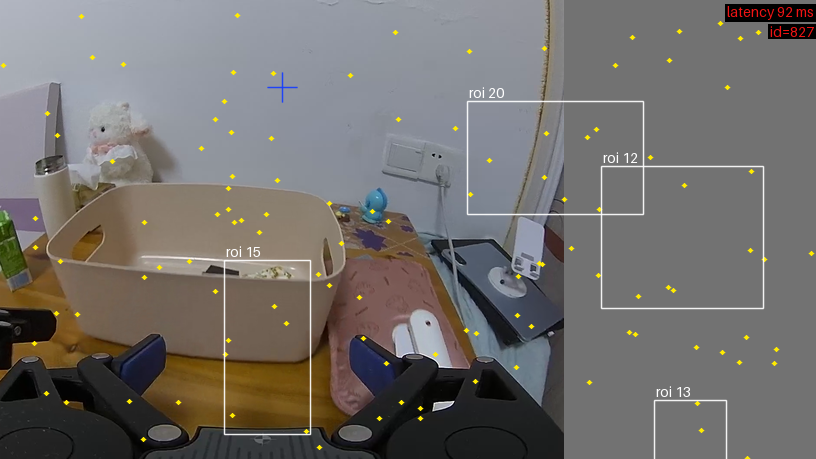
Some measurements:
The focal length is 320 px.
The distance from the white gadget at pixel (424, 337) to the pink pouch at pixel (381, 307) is 0.063 m.
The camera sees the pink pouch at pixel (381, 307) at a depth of 0.303 m.
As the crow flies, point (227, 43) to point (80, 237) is 0.472 m.
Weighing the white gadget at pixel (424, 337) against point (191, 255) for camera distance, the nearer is the white gadget at pixel (424, 337).
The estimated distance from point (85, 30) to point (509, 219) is 1.132 m.
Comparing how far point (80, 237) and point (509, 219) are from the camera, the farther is point (509, 219).
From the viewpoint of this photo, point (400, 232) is 0.614 m away.
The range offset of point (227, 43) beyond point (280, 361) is 0.273 m.
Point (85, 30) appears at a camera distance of 0.540 m.
